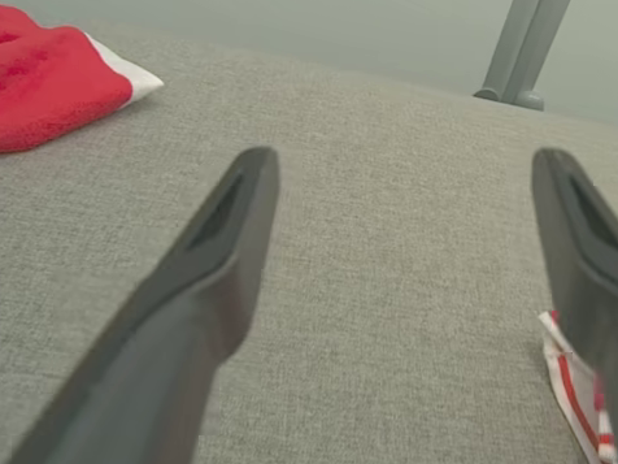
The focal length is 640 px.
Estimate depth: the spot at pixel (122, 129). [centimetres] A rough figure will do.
32 cm
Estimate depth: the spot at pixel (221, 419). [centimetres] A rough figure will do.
22 cm
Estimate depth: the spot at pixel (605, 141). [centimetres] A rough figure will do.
42 cm
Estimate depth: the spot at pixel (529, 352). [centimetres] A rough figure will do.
26 cm
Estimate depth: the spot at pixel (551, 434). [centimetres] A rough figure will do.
24 cm
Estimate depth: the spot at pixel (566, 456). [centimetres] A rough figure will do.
23 cm
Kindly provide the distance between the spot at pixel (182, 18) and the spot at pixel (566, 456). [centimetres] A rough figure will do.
55 cm
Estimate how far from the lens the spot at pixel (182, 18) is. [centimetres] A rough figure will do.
63 cm
